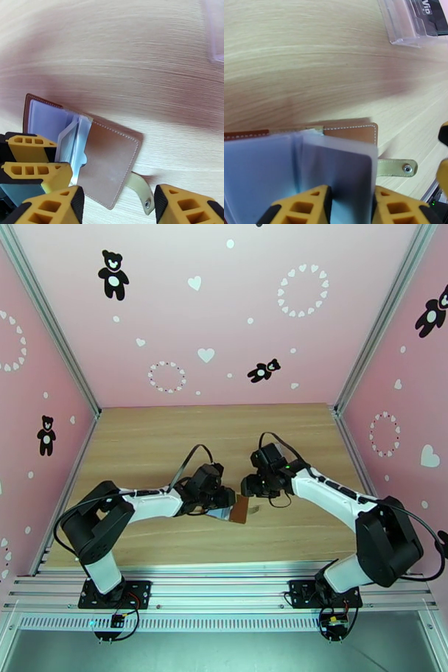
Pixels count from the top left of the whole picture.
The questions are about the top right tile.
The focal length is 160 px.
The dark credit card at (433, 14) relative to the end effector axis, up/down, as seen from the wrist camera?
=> 5.5 inches up
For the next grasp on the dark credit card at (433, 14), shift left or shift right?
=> Right
